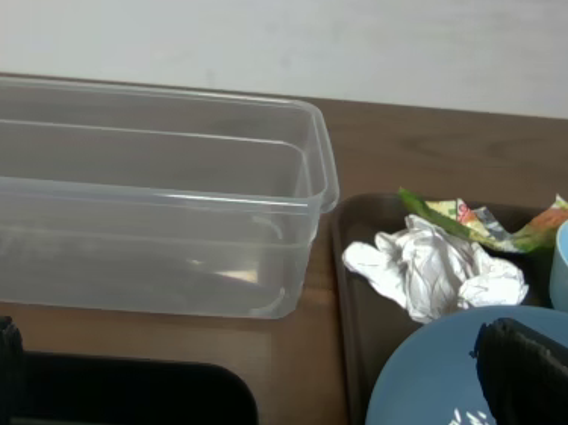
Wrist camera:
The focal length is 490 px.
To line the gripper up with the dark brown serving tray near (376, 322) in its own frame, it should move 80 millimetres right and 151 millimetres down.
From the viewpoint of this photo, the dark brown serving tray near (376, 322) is 311 millimetres away.
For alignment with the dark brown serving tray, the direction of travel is right.
